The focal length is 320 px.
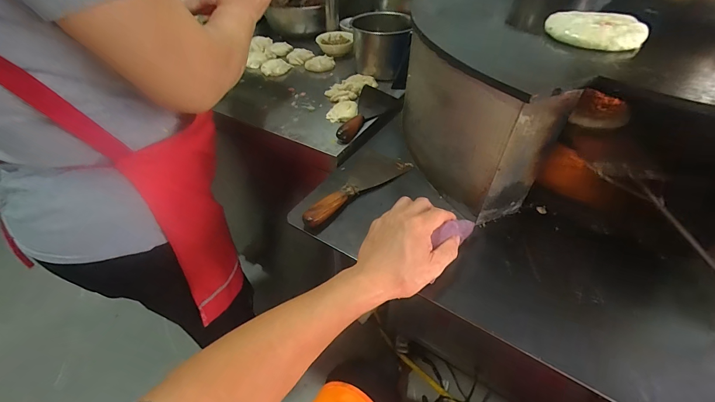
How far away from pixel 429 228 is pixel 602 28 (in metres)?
0.31

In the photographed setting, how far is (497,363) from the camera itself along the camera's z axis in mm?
879

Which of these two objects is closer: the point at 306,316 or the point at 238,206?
the point at 306,316

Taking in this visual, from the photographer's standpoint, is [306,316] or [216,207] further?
[216,207]

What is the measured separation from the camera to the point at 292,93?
699mm

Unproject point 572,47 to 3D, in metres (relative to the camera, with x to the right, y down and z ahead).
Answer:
(0.255, -0.182, 0.383)

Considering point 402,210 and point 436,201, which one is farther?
point 436,201

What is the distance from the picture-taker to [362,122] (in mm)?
612

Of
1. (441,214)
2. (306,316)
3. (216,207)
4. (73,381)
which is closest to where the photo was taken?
(306,316)

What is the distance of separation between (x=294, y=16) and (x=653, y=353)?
1139mm

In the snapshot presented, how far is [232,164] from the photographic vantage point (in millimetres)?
1063

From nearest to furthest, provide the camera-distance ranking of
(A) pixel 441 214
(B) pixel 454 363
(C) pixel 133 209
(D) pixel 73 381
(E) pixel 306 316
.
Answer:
(E) pixel 306 316
(A) pixel 441 214
(C) pixel 133 209
(B) pixel 454 363
(D) pixel 73 381

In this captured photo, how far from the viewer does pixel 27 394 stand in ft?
3.75

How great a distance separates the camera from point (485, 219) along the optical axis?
44.9 centimetres

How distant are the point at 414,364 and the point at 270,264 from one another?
67.5cm

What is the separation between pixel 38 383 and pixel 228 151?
3.583ft

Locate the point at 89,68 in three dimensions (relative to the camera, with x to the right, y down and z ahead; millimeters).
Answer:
(-309, -153, 372)

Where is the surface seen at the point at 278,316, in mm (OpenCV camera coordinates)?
(-82, 120, 335)

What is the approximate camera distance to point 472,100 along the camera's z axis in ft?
1.20

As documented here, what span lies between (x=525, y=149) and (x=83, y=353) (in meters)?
1.53

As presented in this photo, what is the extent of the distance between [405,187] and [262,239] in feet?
3.00

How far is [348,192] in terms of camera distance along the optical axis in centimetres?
48.4

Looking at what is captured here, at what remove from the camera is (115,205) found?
16.86 inches
